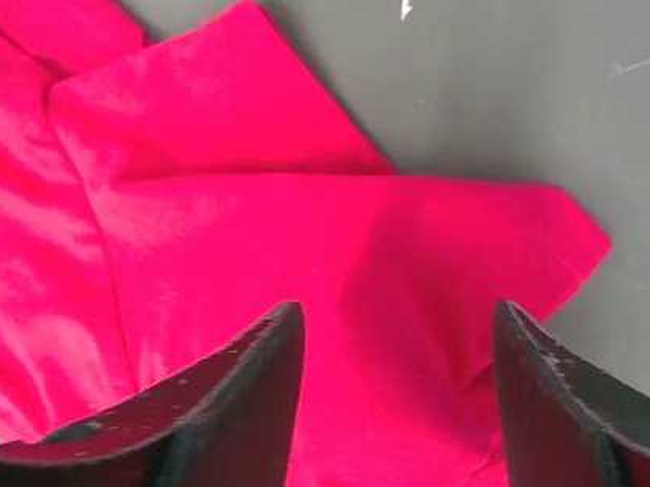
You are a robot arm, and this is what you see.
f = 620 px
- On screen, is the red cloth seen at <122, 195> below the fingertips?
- No.
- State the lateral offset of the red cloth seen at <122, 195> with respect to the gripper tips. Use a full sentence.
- Seen from the wrist camera, the red cloth seen at <122, 195> is offset from the fingertips by 0.085 metres to the left.
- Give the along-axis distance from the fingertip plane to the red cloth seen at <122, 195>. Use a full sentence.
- The red cloth seen at <122, 195> lies ahead of the gripper tips, along the gripper axis, by 0.050 metres.
